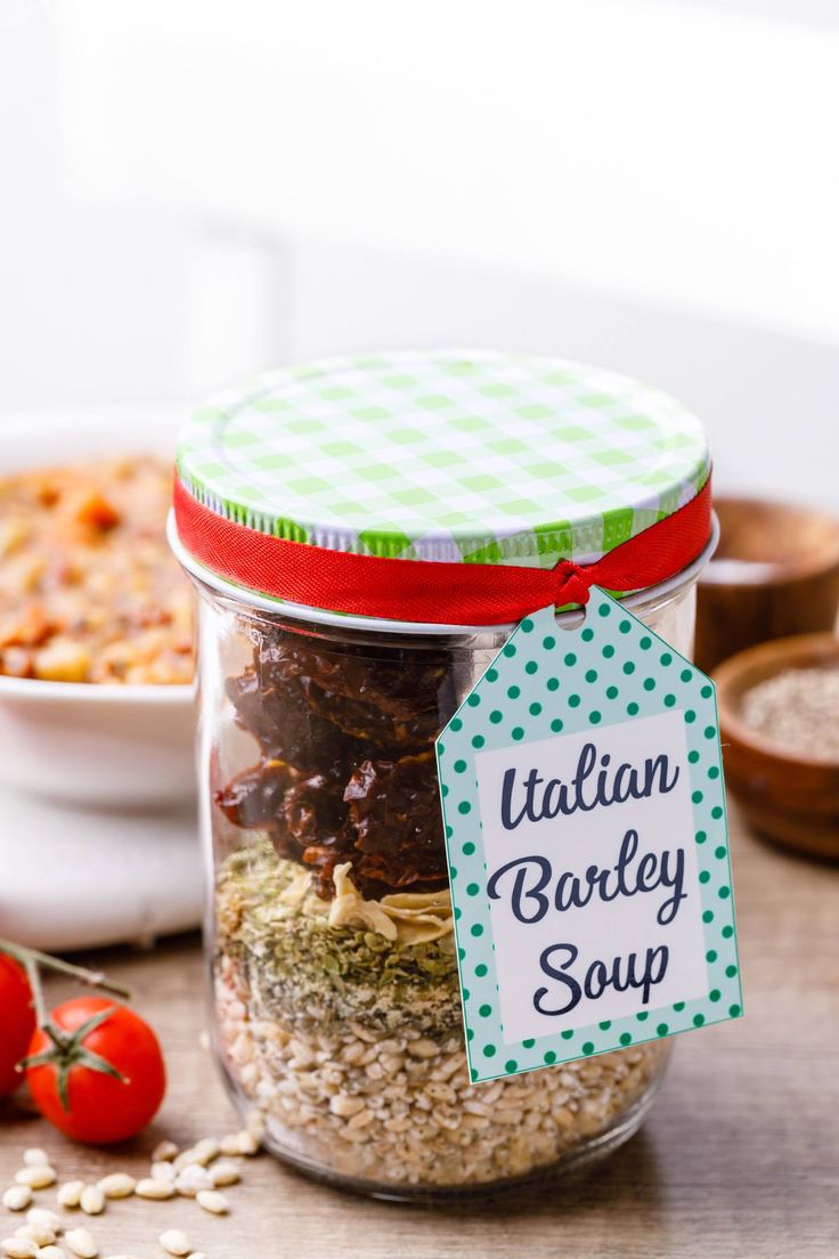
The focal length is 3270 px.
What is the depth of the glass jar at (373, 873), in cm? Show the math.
Opposite edges: (431, 635), (431, 1192)
True size ≈ 9.1 cm
Apparent size = 1192 - 635 = 557 px
Depth = focal length * true size / apparent size = 3270 * 9.1 / 557 = 53.4 cm
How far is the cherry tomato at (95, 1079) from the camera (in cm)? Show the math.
Opposite edges: (95, 996), (95, 1145)
True size ≈ 2.5 cm
Apparent size = 1145 - 996 = 149 px
Depth = focal length * true size / apparent size = 3270 * 2.5 / 149 = 54.9 cm
